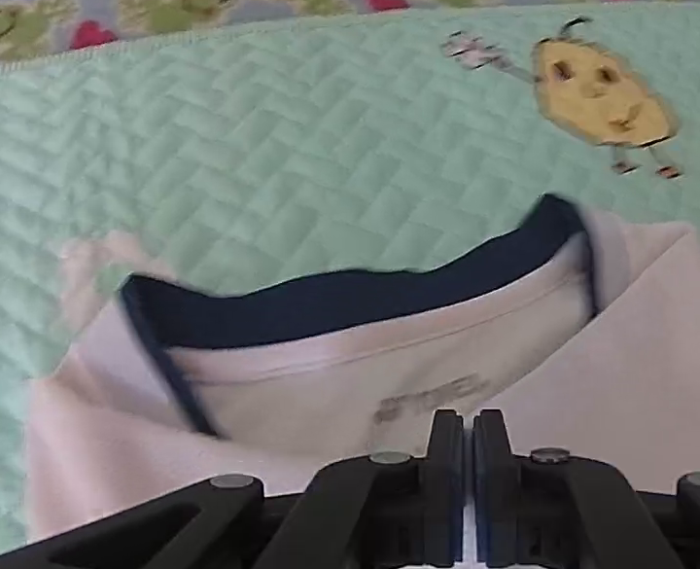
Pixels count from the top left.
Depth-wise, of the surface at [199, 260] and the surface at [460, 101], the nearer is the surface at [199, 260].
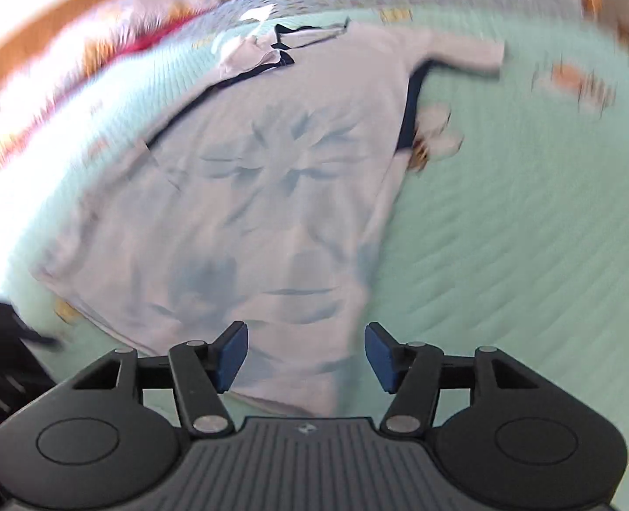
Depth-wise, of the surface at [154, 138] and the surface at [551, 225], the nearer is the surface at [551, 225].
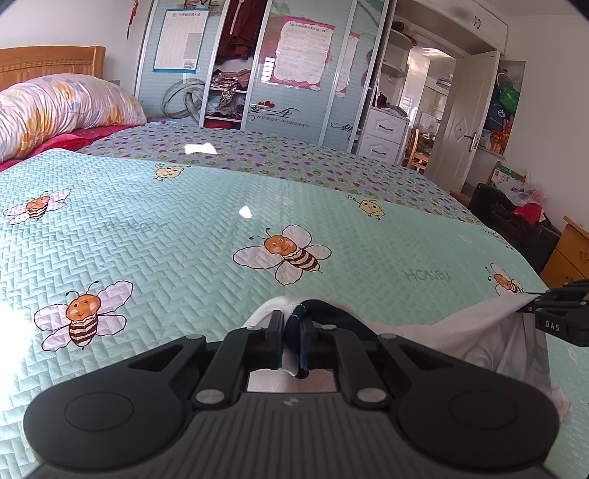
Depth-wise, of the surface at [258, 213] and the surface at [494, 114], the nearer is the surface at [258, 213].
